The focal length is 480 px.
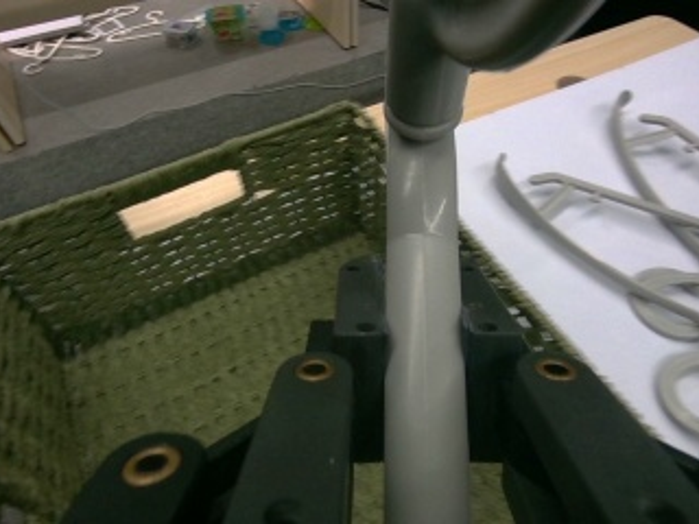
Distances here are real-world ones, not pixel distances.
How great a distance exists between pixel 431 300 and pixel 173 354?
0.992 feet

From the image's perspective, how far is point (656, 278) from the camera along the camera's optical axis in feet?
1.231

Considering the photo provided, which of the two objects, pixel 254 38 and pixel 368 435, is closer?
pixel 368 435

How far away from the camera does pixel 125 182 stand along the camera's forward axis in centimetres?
29.1

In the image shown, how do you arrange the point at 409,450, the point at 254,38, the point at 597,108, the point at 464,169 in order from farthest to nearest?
1. the point at 254,38
2. the point at 597,108
3. the point at 464,169
4. the point at 409,450

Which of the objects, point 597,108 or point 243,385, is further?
point 597,108

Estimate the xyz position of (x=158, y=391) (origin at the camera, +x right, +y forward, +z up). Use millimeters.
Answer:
(-132, 331, -90)

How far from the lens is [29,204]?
1.372 metres

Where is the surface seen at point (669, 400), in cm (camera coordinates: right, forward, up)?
(22.2, 31.7, -9.6)

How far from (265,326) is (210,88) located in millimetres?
1531

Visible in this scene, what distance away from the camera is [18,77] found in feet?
5.668

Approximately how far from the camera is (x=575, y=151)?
473 millimetres

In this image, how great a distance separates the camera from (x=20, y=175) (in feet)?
4.715

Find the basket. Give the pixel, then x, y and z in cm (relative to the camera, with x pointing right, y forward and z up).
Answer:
(36, 317), at (-20.8, 32.0, -3.7)

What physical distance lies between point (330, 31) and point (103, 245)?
5.752ft

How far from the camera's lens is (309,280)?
38.3 cm

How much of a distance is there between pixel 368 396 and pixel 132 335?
32.2 cm

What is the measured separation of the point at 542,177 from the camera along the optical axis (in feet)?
1.411
